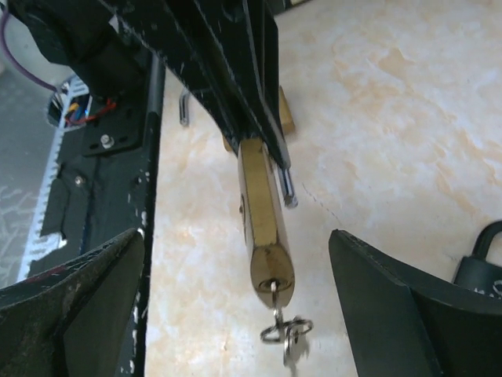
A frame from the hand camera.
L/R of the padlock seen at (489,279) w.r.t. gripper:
Right.
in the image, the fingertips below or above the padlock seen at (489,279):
Above.
